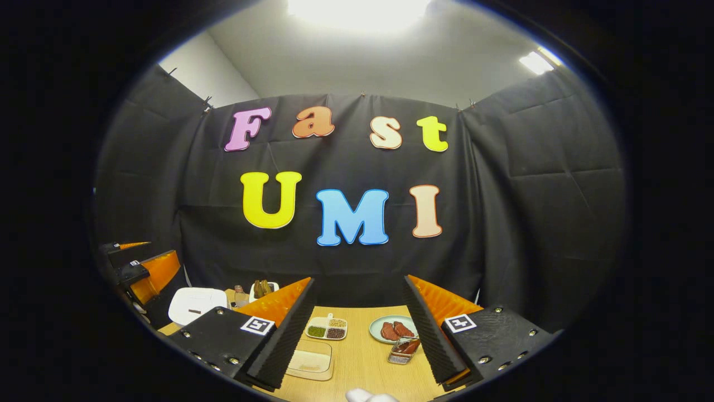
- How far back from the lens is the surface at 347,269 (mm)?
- Estimated at 846 mm.
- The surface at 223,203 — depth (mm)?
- It's 765 mm away.
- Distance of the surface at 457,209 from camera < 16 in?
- no
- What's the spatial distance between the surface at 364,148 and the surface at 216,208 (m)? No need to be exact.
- 0.90 m or so.
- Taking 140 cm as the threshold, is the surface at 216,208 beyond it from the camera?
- no
